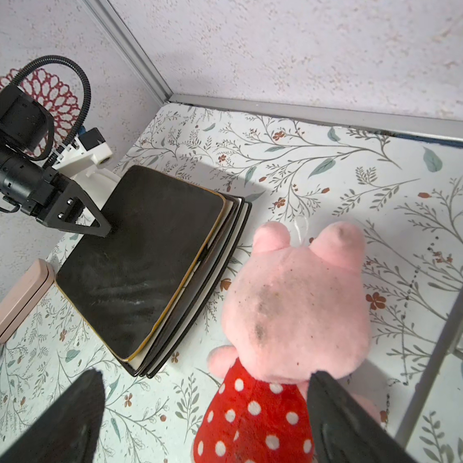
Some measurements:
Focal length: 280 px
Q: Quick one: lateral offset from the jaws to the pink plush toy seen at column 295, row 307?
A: Should be 2.5 inches to the right.
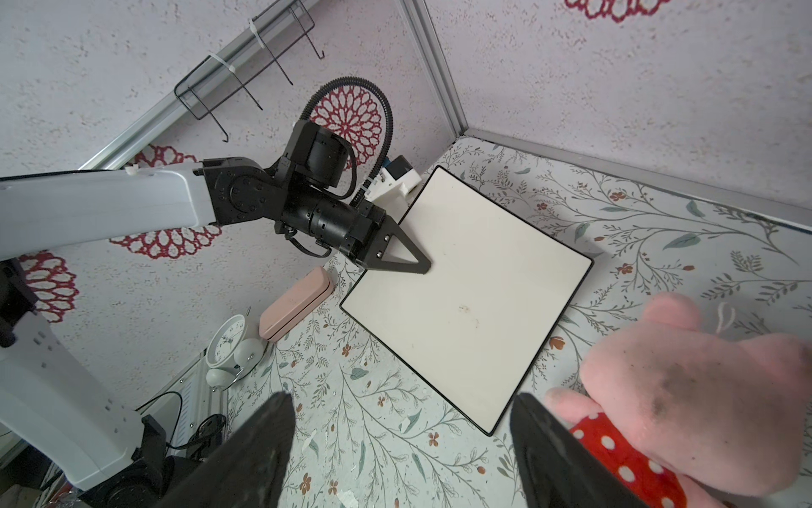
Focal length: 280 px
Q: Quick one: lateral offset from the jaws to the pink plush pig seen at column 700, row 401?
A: Should be 7.5 inches to the right.
